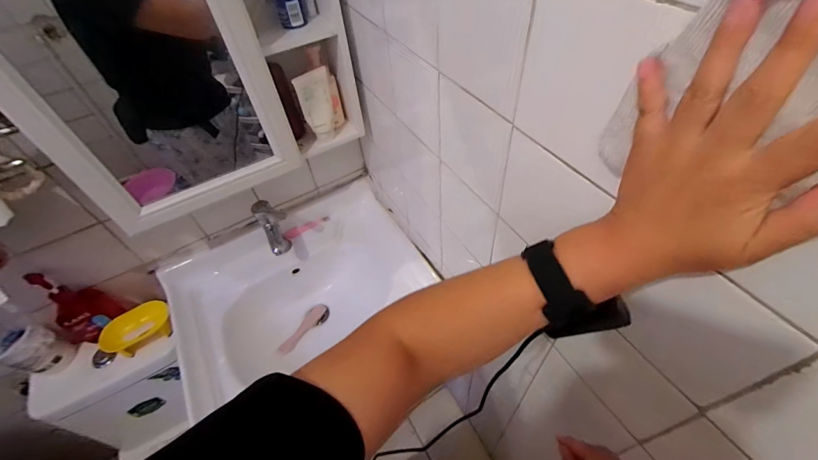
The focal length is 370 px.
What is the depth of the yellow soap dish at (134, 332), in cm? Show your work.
Opposite edges: (99, 348), (169, 308)
Actual size ~ 20.0 cm
Apparent size = sqrt((169 - 99)**2 + (348 - 308)**2) = 81 px
Depth = focal length * actual size / apparent size = 370 * 20.0 / 81 = 91.4 cm
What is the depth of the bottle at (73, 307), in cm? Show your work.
Opposite edges: (24, 274), (123, 314)
Actual size ~ 24.8 cm
Apparent size = sqrt((123 - 24)**2 + (314 - 274)**2) = 107 px
Depth = focal length * actual size / apparent size = 370 * 24.8 / 107 = 85.8 cm
